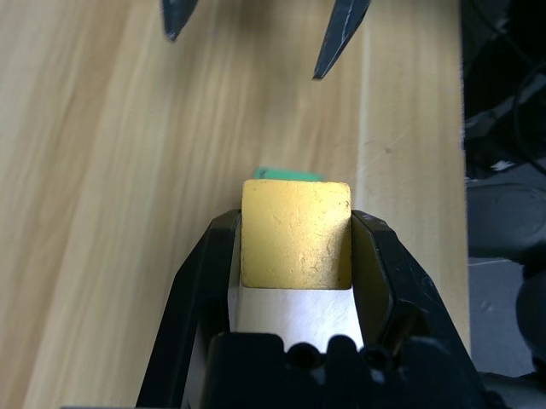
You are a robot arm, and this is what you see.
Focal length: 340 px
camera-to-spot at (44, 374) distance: 23.6 centimeters.
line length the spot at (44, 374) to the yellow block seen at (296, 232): 23.5 centimeters.
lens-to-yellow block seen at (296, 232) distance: 11.7 centimeters.
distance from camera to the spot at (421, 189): 27.6 centimeters.
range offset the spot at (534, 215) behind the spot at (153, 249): 13.2 centimeters.
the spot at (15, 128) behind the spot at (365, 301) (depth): 18.0 centimeters.
